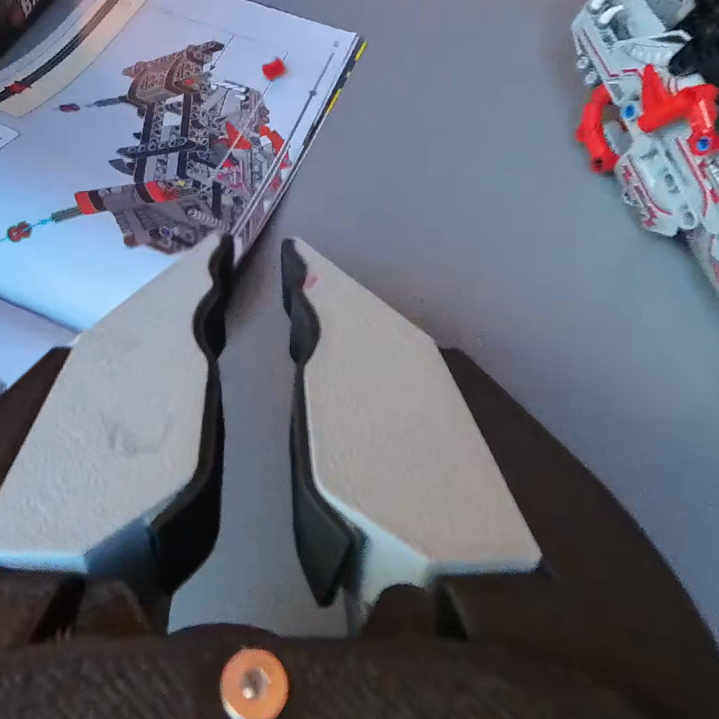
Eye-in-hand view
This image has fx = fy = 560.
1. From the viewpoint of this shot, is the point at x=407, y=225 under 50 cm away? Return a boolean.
True
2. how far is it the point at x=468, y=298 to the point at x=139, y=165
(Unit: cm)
Approximately 13.3 cm
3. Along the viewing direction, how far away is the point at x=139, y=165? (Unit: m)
Approximately 0.194 m
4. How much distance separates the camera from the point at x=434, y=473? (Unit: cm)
Approximately 7.9 cm
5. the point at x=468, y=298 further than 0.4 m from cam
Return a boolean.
False
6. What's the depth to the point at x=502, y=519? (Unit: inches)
Approximately 3.0 in
